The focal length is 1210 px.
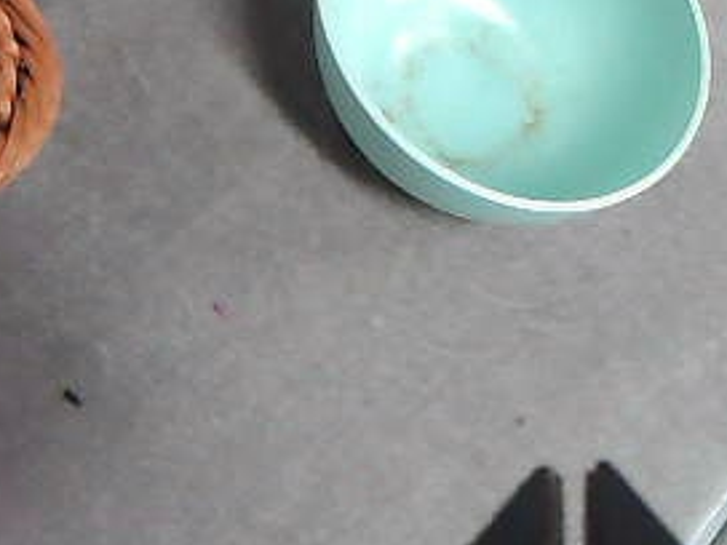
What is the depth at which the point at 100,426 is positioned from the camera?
1.085 ft

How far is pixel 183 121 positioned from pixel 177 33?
0.095ft

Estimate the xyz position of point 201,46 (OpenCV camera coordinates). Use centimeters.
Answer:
(-4.7, -6.8, 37.3)

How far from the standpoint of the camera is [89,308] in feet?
1.115

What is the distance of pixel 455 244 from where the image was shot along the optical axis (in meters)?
0.375

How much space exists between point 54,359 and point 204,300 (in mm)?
40

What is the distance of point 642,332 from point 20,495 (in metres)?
0.184

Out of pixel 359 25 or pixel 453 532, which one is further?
pixel 359 25

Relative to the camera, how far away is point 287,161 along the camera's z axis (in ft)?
1.210

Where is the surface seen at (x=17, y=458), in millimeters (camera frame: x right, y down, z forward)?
(-84, 45, 324)

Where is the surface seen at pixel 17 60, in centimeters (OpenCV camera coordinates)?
(-7.6, -4.8, 28.9)

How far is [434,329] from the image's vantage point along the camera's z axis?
36.4 cm

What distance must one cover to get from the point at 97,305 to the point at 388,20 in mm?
123

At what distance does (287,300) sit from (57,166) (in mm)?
71

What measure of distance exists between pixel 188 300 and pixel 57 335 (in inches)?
1.33

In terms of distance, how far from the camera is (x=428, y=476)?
348 millimetres

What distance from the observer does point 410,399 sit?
35.4 centimetres

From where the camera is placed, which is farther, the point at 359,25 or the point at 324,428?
the point at 359,25

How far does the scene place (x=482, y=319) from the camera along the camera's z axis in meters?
0.368

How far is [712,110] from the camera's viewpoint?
419 millimetres

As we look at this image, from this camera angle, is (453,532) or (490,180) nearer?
(453,532)
